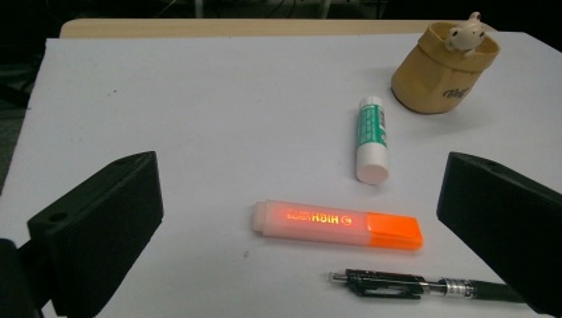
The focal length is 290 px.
Which is closer to the camera if you compare the surface at x=186, y=221 and the surface at x=309, y=32?
a: the surface at x=186, y=221 b: the surface at x=309, y=32
a
Which is closer to the camera if you compare the surface at x=391, y=113 and the surface at x=398, y=290?
a: the surface at x=391, y=113 b: the surface at x=398, y=290
b
Compute the depth of the surface at x=21, y=198 in camera coordinates.
a: 18.8 cm b: 37.3 cm c: 73.9 cm d: 146.5 cm
a
What depth would a depth sensor at the camera report for the surface at x=302, y=270?
a: 18.7 cm b: 12.0 cm
a
Distance of the surface at x=259, y=301 from the lens?
a: 17.1 cm b: 8.1 cm c: 3.9 cm d: 1.8 cm
a
Measure the straight-line distance from the surface at x=309, y=32 to the surface at x=186, y=221.
a: 76.0 cm b: 156.5 cm c: 36.9 cm
c
